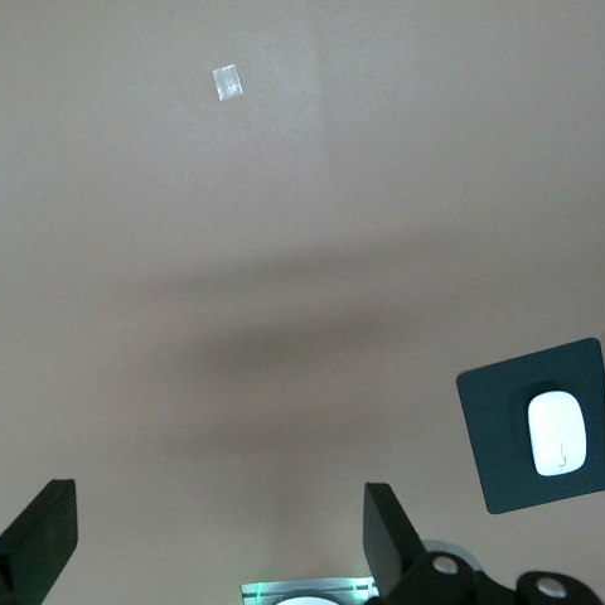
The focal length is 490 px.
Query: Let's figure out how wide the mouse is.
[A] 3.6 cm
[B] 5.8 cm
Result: B
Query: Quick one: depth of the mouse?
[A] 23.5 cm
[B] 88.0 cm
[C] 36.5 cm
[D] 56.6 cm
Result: D
